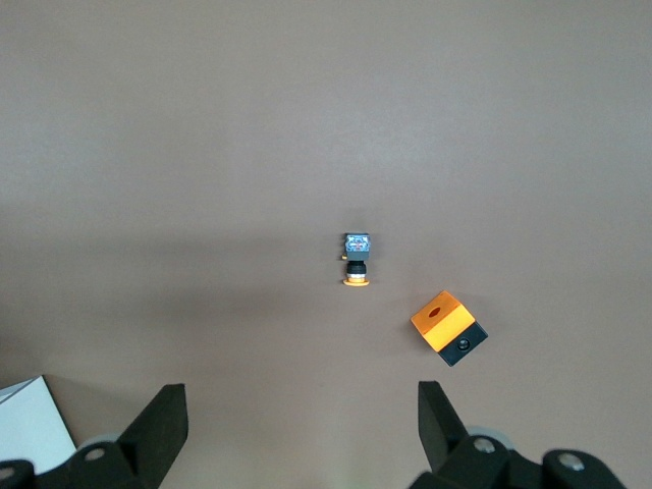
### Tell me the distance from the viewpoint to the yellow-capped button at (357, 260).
Approx. 57.7 centimetres

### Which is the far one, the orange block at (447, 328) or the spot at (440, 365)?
The spot at (440, 365)

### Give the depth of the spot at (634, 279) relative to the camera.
Approx. 62.5 centimetres

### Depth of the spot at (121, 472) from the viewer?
Approx. 9.6 centimetres

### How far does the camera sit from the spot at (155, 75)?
Approx. 54.9 centimetres

